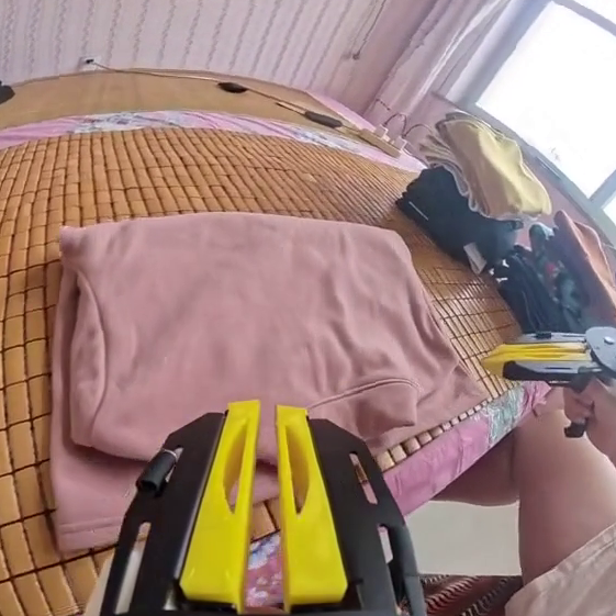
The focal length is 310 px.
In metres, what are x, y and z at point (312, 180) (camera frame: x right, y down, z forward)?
(0.016, -0.317, 0.757)

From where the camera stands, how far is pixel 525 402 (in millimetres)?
582

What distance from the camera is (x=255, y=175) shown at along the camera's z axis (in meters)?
0.663

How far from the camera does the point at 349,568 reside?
52 millimetres

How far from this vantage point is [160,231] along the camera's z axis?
1.121 feet

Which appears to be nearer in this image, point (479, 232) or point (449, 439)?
point (449, 439)

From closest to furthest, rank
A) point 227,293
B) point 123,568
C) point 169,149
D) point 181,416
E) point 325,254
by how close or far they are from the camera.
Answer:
point 123,568, point 181,416, point 227,293, point 325,254, point 169,149

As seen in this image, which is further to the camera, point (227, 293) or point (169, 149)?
point (169, 149)

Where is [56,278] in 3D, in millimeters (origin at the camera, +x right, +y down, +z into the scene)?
(-298, -58, 303)

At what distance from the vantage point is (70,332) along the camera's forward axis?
0.843 ft

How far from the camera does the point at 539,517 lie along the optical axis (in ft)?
1.267

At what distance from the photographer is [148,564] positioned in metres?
0.045

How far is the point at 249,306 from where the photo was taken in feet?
1.130

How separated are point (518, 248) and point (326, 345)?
0.827m

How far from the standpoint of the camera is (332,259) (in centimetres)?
45.0

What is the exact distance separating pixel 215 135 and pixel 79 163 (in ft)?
1.220

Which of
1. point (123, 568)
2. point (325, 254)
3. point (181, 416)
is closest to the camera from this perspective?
point (123, 568)

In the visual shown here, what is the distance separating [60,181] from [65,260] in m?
0.286

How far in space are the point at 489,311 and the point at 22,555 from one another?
92.5 centimetres

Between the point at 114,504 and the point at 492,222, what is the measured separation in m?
0.946

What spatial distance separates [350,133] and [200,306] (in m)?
1.373

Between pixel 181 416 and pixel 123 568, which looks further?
pixel 181 416

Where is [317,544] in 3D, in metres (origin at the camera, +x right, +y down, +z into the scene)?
(0.004, 0.054, 0.057)
